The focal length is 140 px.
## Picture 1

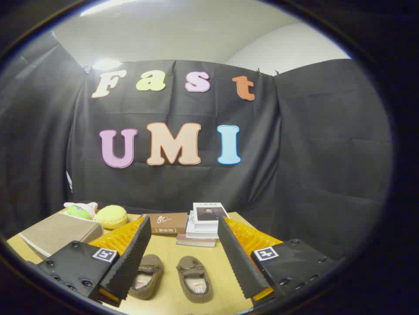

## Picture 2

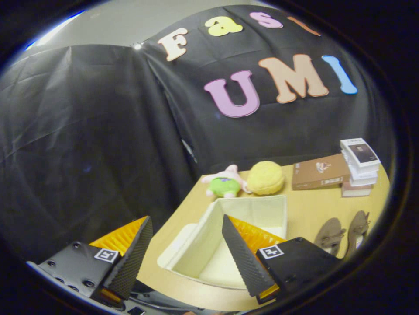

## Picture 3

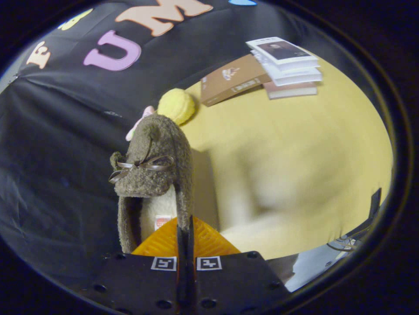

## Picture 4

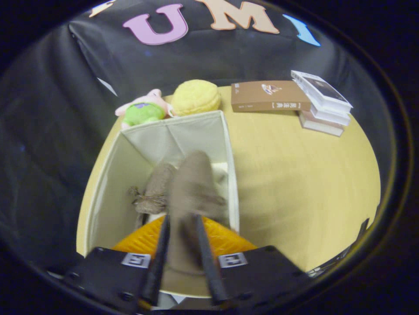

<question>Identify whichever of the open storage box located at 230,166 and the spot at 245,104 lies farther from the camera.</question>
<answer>the spot at 245,104</answer>
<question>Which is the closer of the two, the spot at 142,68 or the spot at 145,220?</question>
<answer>the spot at 145,220</answer>
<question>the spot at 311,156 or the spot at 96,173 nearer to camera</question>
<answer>the spot at 311,156</answer>
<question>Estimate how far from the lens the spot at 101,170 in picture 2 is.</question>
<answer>0.469 m</answer>
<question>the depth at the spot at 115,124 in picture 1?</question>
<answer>0.882 m</answer>
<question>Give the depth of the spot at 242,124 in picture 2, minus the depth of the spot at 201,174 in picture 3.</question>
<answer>0.526 m</answer>
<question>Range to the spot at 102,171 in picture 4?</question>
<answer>0.187 m</answer>
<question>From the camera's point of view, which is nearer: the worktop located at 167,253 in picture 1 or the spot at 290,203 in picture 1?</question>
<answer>the worktop located at 167,253 in picture 1</answer>
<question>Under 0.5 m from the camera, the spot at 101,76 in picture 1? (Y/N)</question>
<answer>N</answer>
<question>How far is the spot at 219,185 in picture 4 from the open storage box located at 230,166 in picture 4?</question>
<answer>0.154 m</answer>
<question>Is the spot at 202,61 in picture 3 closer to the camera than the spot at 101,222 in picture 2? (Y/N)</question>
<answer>N</answer>
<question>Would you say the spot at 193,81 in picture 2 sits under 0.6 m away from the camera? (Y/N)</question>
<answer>N</answer>
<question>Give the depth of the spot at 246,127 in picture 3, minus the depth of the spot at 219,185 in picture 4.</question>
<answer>0.125 m</answer>
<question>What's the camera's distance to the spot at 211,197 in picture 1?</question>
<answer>1.011 m</answer>
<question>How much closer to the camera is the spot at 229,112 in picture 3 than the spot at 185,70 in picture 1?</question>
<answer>0.505 m</answer>
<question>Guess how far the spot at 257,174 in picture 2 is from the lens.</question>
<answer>0.576 m</answer>
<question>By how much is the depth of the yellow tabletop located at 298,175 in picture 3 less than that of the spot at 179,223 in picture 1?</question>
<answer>0.297 m</answer>
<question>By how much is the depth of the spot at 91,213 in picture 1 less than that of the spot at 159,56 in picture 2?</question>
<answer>0.306 m</answer>
